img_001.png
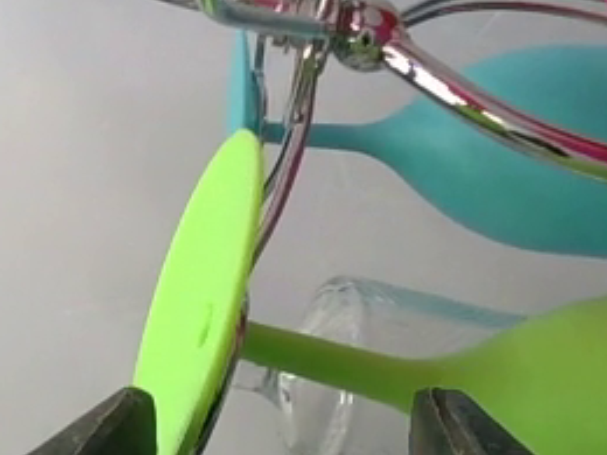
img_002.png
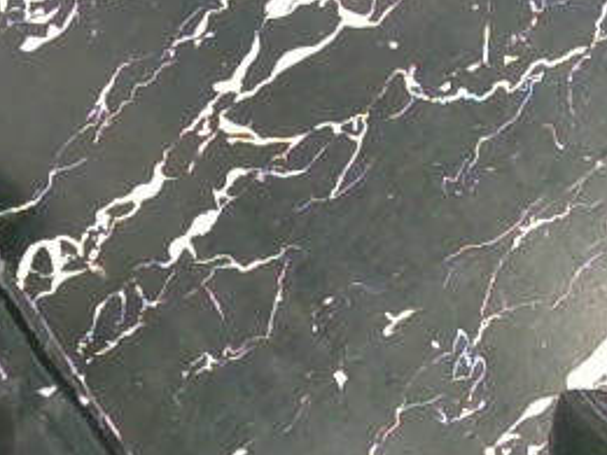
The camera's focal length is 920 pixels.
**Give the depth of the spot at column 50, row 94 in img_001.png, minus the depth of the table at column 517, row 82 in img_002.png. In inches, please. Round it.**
5 in

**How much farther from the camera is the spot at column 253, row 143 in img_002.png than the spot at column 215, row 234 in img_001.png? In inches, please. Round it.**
10 in

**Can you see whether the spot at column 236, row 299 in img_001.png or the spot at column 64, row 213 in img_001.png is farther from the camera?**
The spot at column 64, row 213 in img_001.png

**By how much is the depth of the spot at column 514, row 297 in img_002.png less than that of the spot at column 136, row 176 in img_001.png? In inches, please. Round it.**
7 in

